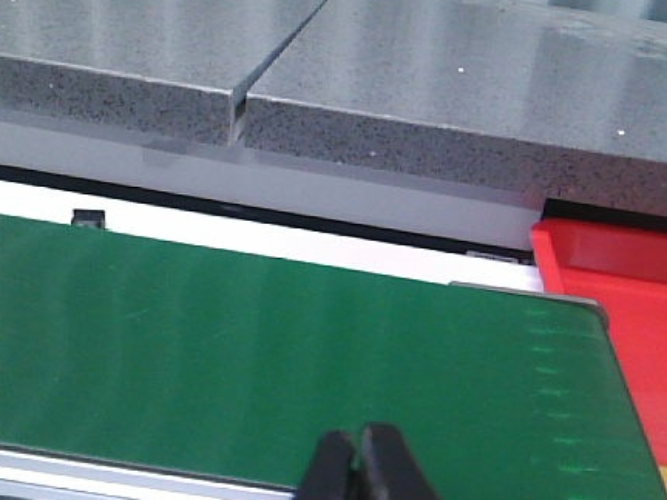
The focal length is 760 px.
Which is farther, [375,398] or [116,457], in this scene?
[375,398]

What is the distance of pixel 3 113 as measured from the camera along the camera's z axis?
1.775ft

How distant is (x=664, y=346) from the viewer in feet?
1.55

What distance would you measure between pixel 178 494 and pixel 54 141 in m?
0.37

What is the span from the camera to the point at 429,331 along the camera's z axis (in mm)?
334

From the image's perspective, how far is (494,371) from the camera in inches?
12.35

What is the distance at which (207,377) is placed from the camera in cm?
28.9

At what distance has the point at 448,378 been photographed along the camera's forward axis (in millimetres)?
305

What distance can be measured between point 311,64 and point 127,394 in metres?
0.39

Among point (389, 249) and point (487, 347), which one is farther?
point (389, 249)

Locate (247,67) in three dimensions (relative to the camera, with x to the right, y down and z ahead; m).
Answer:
(-0.063, -0.135, 0.573)

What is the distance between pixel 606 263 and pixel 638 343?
0.276ft

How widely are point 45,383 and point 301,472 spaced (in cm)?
10.0

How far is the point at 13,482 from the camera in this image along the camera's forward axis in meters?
0.25

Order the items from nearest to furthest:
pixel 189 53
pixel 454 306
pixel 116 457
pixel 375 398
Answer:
pixel 116 457 < pixel 375 398 < pixel 454 306 < pixel 189 53

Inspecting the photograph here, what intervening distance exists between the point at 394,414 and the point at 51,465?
11.9 centimetres

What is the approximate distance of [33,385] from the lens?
275 mm

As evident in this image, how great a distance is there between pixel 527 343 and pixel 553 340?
1.3 cm

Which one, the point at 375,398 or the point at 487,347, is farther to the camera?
the point at 487,347

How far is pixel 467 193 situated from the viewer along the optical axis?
0.54m

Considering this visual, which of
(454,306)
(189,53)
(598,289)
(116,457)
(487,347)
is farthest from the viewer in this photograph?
(189,53)

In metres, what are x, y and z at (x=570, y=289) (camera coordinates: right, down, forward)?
(0.164, 0.027, 0.522)

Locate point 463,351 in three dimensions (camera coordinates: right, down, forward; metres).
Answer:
(0.056, 0.043, 0.324)
